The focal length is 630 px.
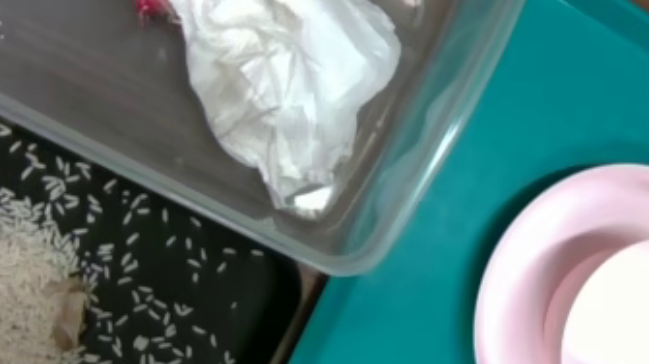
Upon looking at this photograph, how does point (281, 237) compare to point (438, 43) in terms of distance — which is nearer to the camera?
point (281, 237)

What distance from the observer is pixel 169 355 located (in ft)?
1.115

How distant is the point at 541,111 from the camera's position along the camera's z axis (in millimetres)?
360

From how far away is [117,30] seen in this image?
0.336 metres

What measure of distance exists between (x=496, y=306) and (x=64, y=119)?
24.5cm

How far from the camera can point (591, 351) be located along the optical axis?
14.10 inches

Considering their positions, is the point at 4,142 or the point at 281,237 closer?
the point at 281,237

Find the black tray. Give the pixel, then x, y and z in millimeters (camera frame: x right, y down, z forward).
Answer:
[186, 343], at (-70, 85, 341)

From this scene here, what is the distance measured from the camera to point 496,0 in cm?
25.9

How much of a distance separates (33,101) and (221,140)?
9.4 cm

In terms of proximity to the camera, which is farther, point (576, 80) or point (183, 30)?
point (576, 80)

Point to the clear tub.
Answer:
[458, 91]

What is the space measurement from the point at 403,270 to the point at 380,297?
2.0 centimetres

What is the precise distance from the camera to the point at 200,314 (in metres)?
0.342

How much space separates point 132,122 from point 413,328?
185mm

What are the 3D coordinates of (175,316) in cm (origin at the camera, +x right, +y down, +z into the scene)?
(-7.6, 7.1, 34.0)

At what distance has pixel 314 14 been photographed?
31.1 cm

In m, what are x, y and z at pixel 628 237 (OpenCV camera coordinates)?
(0.186, 0.034, 0.362)

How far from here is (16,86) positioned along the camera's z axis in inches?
12.95
